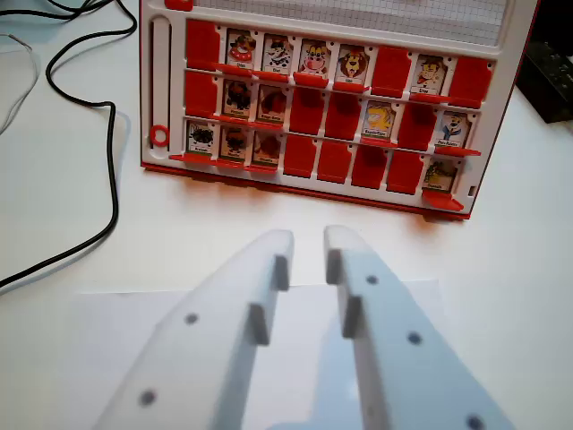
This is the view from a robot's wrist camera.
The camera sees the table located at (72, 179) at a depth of 0.29 metres.
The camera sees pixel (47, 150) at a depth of 0.31 metres.
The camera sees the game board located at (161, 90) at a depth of 0.27 metres.
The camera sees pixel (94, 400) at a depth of 0.21 metres.
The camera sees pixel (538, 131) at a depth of 0.34 metres.
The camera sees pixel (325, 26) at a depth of 0.25 metres.
